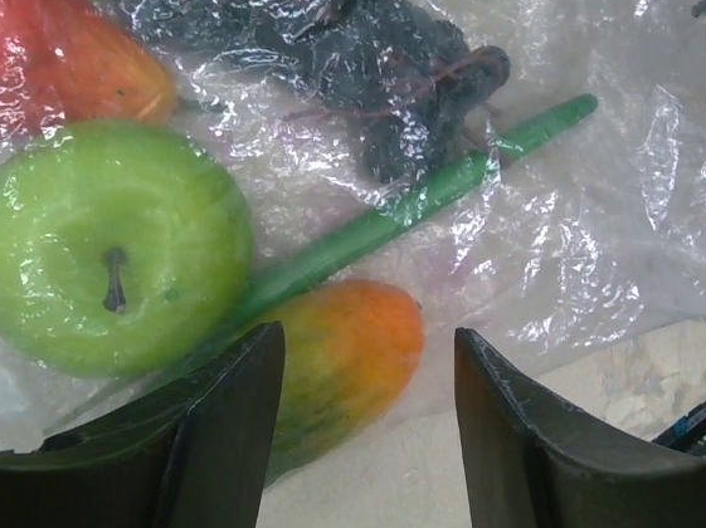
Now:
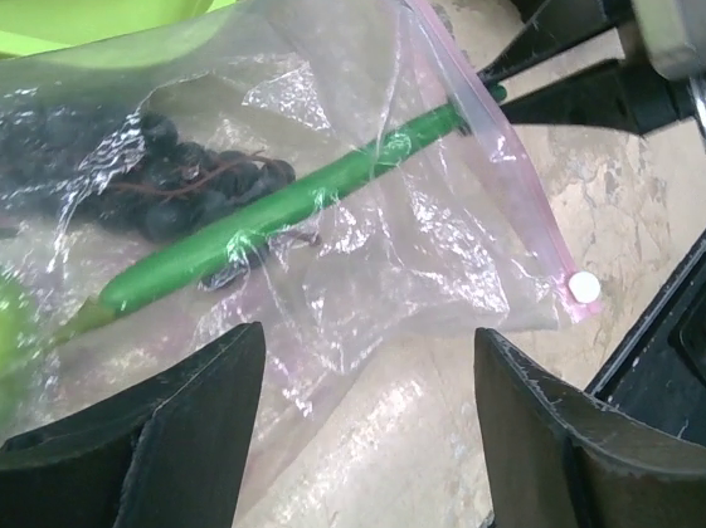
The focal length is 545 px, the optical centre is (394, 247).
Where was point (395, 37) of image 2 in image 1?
out of view
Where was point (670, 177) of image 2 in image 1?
out of view
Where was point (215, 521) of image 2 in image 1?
on the gripper
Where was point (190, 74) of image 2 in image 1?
out of view
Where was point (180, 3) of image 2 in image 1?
out of view
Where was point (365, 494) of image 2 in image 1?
hidden
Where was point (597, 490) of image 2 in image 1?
on the gripper
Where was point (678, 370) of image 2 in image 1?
out of view
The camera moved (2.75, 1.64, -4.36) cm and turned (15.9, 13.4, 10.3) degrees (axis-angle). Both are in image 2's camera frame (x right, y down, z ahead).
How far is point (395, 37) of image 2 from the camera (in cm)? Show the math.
In image 1: out of view, so can't triangulate
Estimated depth ~ 25.8 cm
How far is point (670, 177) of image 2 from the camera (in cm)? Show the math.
In image 1: out of view, so can't triangulate
Estimated depth ~ 50.8 cm
